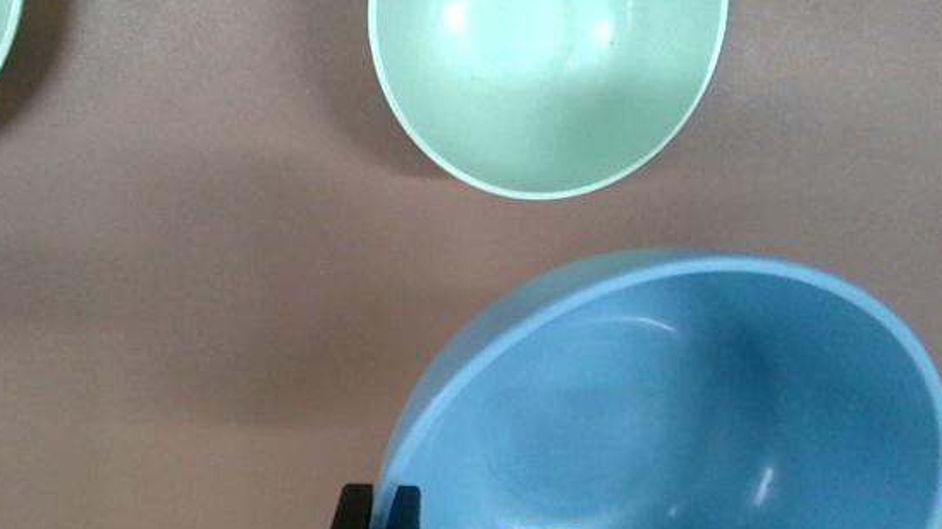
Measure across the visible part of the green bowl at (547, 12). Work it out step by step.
Physical span ≈ 13.4 cm
Edges: (370, 37), (722, 37)
Span in pixels = 722 - 370 = 352 px
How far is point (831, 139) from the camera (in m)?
0.326
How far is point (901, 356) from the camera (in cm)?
13.4
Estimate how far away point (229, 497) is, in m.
0.367
